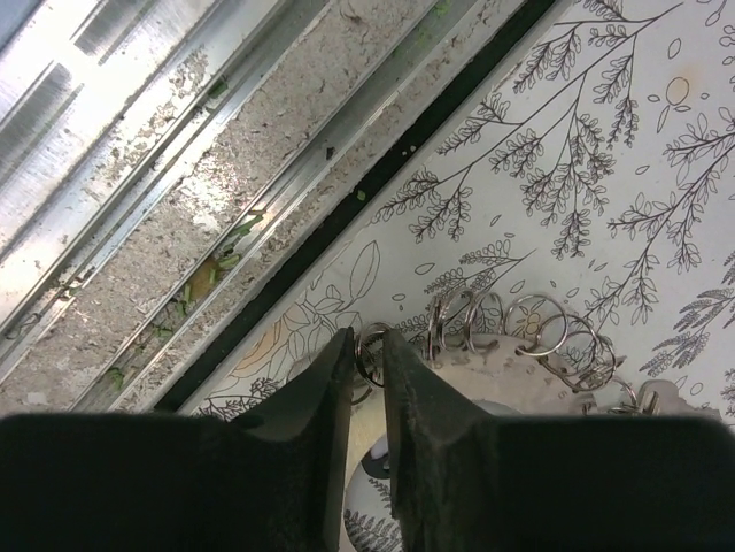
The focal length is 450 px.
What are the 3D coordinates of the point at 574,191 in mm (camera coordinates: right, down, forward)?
(71, -31, 156)

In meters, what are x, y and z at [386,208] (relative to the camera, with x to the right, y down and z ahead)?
(0.005, -0.023, 0.145)

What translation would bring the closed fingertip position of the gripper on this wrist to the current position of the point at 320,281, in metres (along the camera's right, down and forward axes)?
(-0.016, -0.019, -0.002)

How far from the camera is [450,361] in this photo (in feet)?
0.525

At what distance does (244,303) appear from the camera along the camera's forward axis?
0.474ft

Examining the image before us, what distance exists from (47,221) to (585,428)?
14.4cm

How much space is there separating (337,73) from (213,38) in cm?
3.5

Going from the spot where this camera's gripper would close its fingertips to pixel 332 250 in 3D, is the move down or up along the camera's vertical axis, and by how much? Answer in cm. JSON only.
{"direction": "up", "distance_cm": 2.9}

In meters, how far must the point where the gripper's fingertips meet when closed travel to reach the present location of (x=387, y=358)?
0.019

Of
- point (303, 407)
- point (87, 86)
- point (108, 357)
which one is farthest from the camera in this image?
point (108, 357)

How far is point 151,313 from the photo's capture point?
0.456 ft

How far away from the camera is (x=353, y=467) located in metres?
0.169

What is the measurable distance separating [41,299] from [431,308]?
12.2 centimetres

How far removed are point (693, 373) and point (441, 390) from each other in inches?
6.41

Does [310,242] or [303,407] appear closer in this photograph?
[303,407]

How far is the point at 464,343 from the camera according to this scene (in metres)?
0.162

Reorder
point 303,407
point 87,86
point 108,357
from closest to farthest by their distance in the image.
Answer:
point 303,407 → point 87,86 → point 108,357

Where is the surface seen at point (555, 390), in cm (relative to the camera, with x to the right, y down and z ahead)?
(7.1, 4.2, 17.2)

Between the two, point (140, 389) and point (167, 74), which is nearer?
point (167, 74)

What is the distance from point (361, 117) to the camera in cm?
13.5

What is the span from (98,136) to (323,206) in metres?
0.065

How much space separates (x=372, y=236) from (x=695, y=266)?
133 mm

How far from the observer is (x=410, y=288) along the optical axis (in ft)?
0.508

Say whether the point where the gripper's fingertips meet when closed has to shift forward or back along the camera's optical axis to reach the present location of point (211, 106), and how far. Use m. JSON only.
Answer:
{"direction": "back", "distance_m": 0.024}

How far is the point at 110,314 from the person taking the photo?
0.137m

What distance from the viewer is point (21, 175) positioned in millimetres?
120

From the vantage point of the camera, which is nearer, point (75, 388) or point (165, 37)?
point (165, 37)
